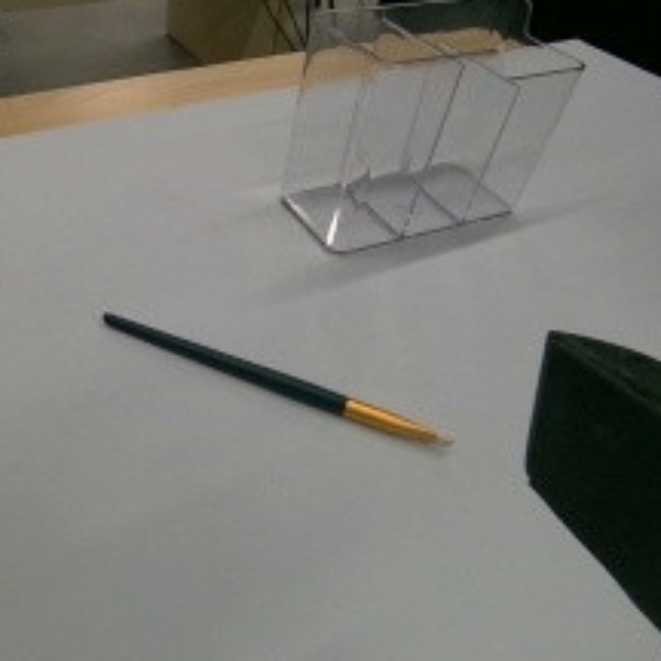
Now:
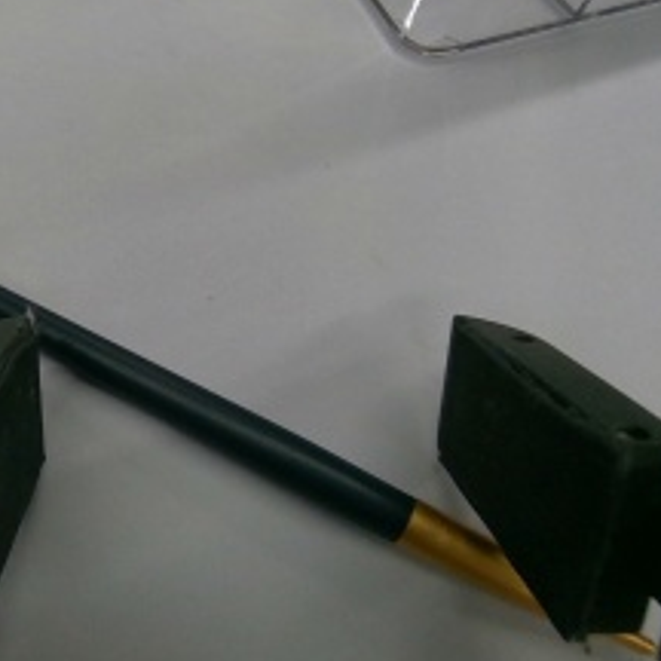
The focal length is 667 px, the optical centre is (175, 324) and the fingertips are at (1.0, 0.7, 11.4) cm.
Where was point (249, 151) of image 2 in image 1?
[266, 292]
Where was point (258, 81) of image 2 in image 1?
[267, 266]
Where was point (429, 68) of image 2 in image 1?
[340, 260]
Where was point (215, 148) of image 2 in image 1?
[251, 291]
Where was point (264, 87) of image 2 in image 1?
[270, 268]
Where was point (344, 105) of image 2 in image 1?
[305, 274]
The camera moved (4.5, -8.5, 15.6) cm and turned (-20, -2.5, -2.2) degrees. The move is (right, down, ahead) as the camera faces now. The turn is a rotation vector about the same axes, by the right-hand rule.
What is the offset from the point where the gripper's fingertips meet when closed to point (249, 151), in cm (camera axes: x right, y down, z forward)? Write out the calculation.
In image 1: (266, 292)
Lens distortion: small
Without the rotation = (266, 292) rotated by (20, 2.5, 2.2) degrees = (311, 48)
Disparity in y = 48 - 151 = -103 px
Pixels from centre = 48 - 324 = -276 px
Depth = (focal length · move down - pixels from centre · move ahead) / disparity = (667 · (-8.5) - (-276) · 15.6) / (-103) = (-5669.5 - (-4305.6)) / (-103) = -1363.9 / (-103) = 13.2 cm
Right of the camera = (x - centre x) · depth / focal length = (249 - 175) · 13.2 / 667 = 1.5 cm
Down from the camera = (y - centre y) · depth / focal length = (151 - 324) · 13.2 / 667 = -3.4 cm
Offset = (right, down, depth) - fingertips = (1.5, -3.4, 13.2) - (1.0, 0.7, 11.4) = (0.5, -4.1, 1.8) cm
Between the fingers? no
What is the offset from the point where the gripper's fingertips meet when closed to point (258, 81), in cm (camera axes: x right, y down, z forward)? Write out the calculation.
In image 1: (267, 266)
Lens distortion: small
Without the rotation = (267, 266) rotated by (20, 2.5, 2.2) degrees = (315, 17)
Disparity in y = 17 - 81 = -64 px
Pixels from centre = 17 - 324 = -307 px
Depth = (focal length · move down - pixels from centre · move ahead) / disparity = (667 · (-8.5) - (-307) · 15.6) / (-64) = (-5669.5 - (-4789.2)) / (-64) = -880.3 / (-64) = 13.8 cm
Right of the camera = (x - centre x) · depth / focal length = (258 - 175) · 13.8 / 667 = 1.7 cm
Down from the camera = (y - centre y) · depth / focal length = (81 - 324) · 13.8 / 667 = -5.0 cm
Offset = (right, down, depth) - fingertips = (1.7, -5.0, 13.8) - (1.0, 0.7, 11.4) = (0.7, -5.7, 2.4) cm
Between the fingers? no
